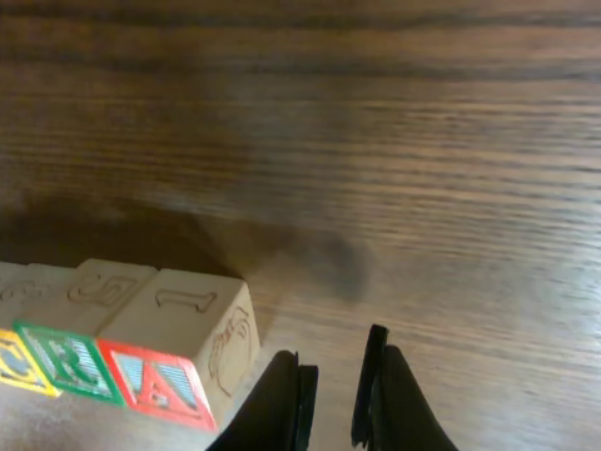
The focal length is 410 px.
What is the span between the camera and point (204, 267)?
0.404ft

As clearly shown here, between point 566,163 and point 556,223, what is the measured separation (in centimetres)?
1.3

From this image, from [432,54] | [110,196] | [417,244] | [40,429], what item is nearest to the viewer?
[432,54]

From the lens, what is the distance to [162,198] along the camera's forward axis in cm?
11.4

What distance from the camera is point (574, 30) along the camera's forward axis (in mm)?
65

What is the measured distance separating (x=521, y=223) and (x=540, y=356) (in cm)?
4.0

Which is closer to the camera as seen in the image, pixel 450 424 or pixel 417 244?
pixel 417 244

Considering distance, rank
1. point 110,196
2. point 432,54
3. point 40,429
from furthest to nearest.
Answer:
point 40,429 > point 110,196 > point 432,54

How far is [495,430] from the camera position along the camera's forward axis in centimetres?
12.0

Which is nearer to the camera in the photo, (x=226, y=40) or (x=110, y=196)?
(x=226, y=40)

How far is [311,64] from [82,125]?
6.7 centimetres

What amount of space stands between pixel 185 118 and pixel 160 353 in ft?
0.190

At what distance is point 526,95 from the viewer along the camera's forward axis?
0.072 m

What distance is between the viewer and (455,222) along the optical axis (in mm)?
89

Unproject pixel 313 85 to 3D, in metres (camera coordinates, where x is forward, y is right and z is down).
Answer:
(0.084, 0.003, -0.029)

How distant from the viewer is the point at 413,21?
0.072 m

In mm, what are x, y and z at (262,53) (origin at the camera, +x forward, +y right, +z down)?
(84, -8, -36)

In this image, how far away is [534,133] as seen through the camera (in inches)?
2.95

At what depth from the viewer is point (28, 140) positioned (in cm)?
12.0

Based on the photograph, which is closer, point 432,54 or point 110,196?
point 432,54

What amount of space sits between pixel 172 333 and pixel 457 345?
0.247 feet

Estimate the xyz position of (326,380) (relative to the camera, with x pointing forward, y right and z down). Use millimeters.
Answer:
(74, 5, 28)

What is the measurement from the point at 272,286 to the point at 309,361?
0.031 metres
